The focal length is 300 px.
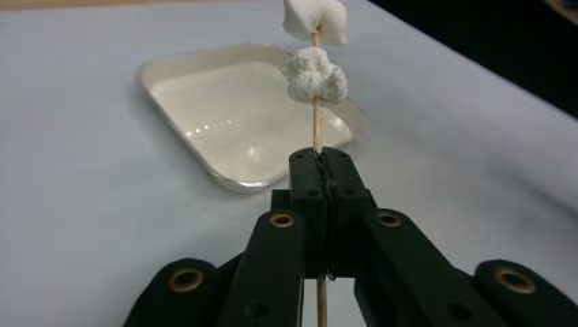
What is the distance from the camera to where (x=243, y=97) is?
0.265 m

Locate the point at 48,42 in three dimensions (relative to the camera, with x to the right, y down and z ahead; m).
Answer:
(-0.210, -0.106, 0.256)

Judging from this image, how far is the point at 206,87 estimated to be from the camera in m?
0.262

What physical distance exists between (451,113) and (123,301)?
35.3 cm

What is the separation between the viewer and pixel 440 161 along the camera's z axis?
272 mm

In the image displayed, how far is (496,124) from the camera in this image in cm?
34.6

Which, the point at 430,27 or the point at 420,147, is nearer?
the point at 420,147

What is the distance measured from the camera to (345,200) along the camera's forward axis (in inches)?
3.11

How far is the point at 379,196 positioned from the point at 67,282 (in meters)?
0.197

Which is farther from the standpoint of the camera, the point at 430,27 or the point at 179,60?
the point at 430,27

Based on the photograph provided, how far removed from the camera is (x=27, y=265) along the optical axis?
14.1 cm

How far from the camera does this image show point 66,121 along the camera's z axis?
20.3cm

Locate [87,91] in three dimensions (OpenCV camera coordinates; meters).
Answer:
(-0.156, -0.056, 0.227)

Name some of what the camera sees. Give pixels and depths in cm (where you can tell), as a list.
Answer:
- glossy white tray (205, 102): 24.7 cm
- thin wooden skewer (316, 126)

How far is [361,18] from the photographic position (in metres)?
0.483

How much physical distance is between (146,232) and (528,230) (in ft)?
0.929

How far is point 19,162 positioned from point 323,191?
0.194m
